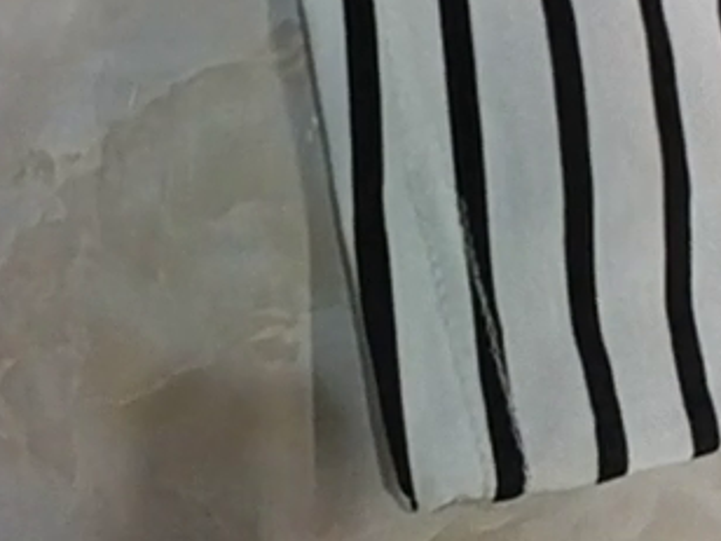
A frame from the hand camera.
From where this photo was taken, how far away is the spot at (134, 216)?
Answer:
13.3 centimetres
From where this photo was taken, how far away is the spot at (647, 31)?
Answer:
13.8 centimetres
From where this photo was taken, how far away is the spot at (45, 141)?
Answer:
13.2 centimetres
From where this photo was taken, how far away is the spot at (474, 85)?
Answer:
13.6 centimetres
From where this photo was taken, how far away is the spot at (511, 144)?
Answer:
13.6 centimetres
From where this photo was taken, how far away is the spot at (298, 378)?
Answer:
13.3 centimetres
